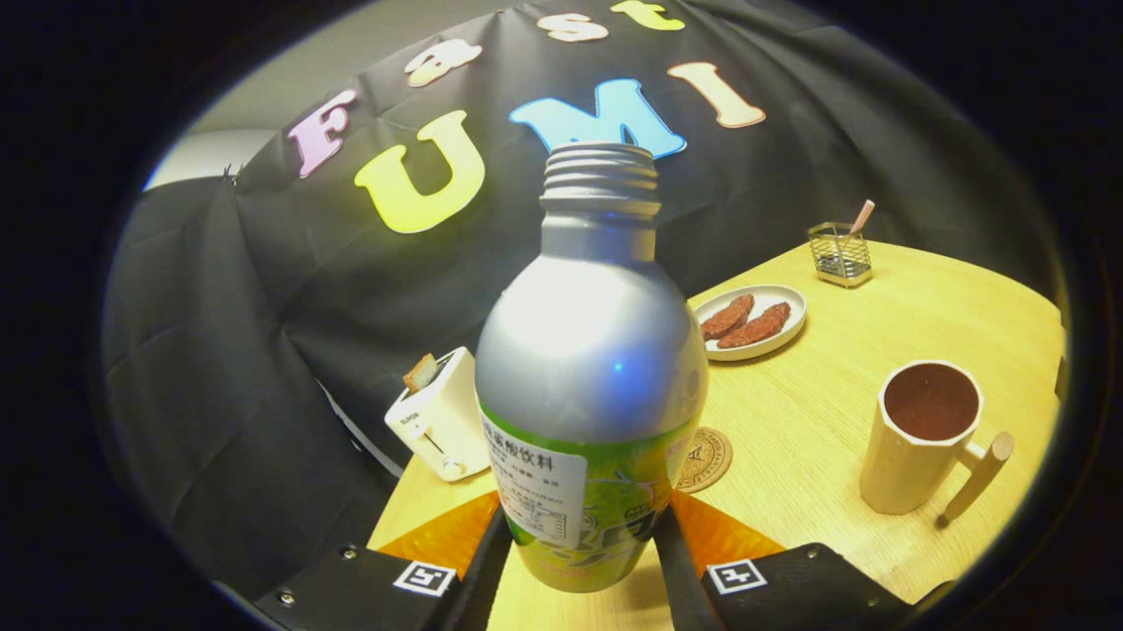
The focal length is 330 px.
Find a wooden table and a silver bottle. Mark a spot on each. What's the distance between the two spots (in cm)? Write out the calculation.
Wooden table: at (817, 438), depth ≈ 25.5 cm
Silver bottle: at (590, 368), depth ≈ 6.8 cm
Offset in the image plane ≈ 24.0 cm
Depth offset = 25.5 - 6.8 = 18.7 cm
Straight-line distance = sqrt(offset in the image plane^2 + depth offset^2) = sqrt(24.0^2 + 18.7^2) = 30.4 cm
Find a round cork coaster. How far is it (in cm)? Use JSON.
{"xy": [706, 459], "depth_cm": 30.5}
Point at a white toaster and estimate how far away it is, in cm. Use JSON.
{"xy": [439, 418], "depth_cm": 39.7}
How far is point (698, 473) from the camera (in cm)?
29.3
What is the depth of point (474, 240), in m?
0.67
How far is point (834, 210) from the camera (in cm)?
67.7
